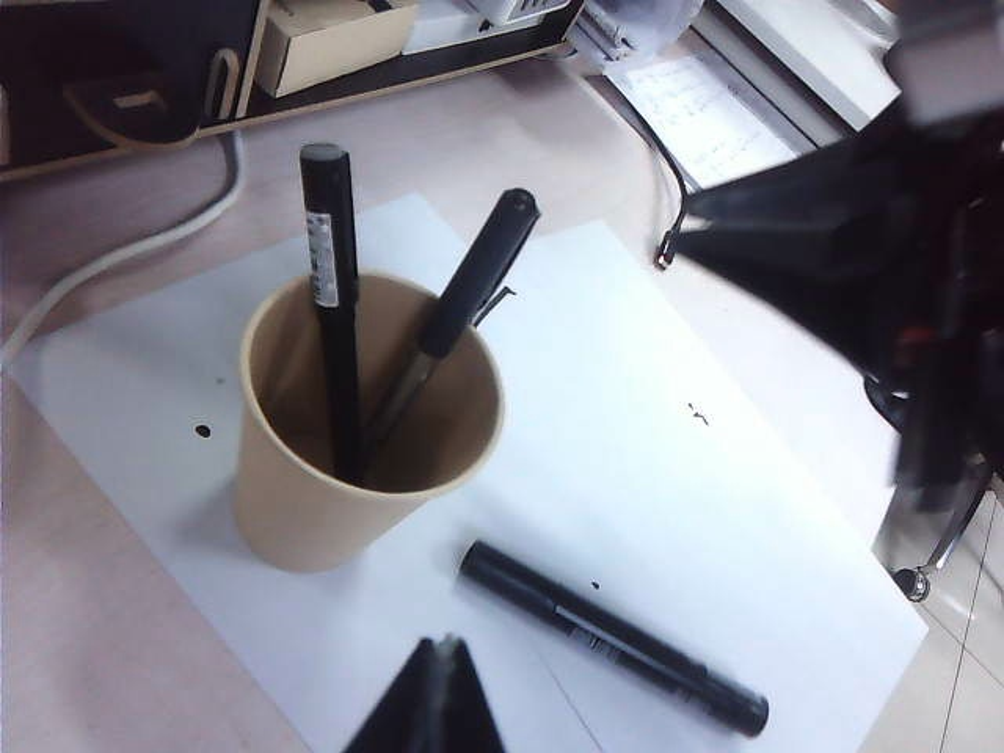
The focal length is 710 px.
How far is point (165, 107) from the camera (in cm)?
24.0
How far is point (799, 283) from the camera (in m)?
0.23
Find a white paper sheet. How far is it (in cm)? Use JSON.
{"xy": [706, 537], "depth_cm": 35.0}
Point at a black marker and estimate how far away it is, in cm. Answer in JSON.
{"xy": [604, 634], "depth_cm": 28.8}
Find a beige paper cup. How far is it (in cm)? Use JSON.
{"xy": [305, 518], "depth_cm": 20.4}
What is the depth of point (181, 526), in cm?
24.4
